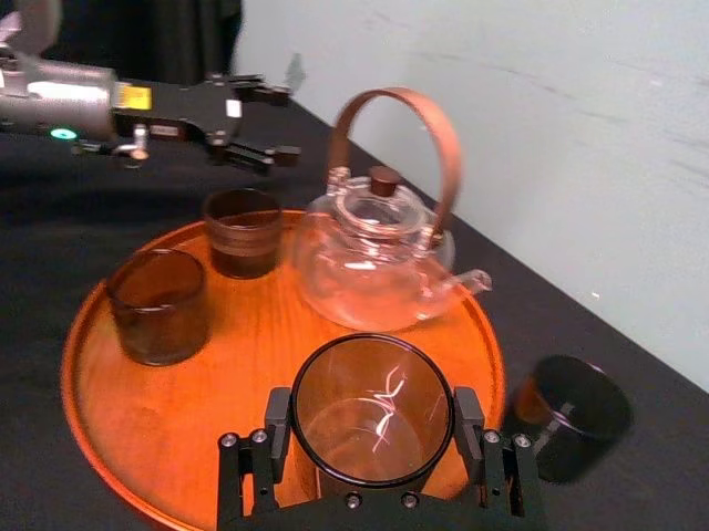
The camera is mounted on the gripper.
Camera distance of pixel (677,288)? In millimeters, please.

Maybe 387 mm.

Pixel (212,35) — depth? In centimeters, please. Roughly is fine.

Looks like 94 cm.

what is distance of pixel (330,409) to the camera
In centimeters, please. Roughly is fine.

About 21 cm.

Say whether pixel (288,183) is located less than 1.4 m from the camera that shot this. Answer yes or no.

yes

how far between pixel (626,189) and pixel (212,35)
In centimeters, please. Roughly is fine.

89 cm or so.

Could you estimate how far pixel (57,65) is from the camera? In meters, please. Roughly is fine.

Pixel (57,65) sits about 0.33 m away.

